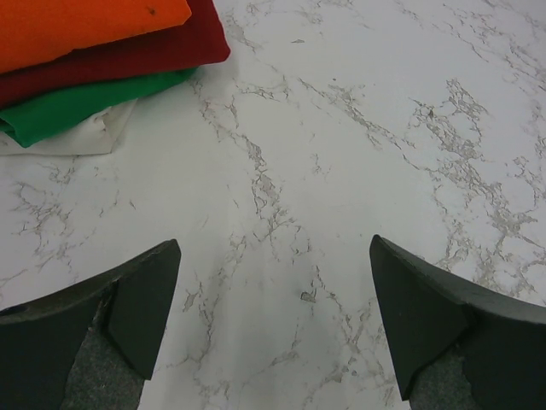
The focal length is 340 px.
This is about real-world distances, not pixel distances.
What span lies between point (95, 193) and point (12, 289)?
3.04 inches

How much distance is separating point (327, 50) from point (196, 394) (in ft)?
1.00

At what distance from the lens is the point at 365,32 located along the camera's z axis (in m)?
0.34

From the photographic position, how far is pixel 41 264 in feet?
0.70

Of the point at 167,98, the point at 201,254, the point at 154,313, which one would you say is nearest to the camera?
the point at 154,313

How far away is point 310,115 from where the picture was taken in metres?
0.28

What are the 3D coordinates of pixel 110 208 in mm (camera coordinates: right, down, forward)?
(-118, 2, 234)

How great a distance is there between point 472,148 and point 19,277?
0.34 m

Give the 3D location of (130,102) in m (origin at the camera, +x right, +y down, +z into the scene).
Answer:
(-0.119, -0.084, 0.269)

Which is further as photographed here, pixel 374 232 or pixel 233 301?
pixel 374 232

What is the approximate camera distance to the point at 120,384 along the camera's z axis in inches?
3.73

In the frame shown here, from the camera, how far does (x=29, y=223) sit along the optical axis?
0.746 ft

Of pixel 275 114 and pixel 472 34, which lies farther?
pixel 472 34

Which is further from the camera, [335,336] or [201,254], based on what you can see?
[201,254]

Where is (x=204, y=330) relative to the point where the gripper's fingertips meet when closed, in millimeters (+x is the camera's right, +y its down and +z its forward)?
(-42, 55, 47)

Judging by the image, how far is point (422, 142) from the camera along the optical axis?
0.886ft

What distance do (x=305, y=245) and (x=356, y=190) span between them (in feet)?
0.19

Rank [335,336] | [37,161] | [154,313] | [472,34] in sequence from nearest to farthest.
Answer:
[154,313], [335,336], [37,161], [472,34]

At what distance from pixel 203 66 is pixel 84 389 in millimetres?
289

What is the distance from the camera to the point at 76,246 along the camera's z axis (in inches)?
8.67

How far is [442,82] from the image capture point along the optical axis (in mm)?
306

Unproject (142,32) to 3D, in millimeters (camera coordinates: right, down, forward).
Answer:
(-84, -107, 205)

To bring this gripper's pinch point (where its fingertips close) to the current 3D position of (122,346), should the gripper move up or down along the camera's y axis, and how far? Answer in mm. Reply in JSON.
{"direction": "down", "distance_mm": 22}

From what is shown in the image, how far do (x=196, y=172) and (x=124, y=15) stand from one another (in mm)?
108

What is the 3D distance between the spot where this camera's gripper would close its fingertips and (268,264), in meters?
0.07

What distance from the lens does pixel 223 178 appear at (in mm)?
249

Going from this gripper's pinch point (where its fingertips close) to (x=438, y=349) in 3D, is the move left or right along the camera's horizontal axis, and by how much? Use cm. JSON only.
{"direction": "right", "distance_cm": 4.5}
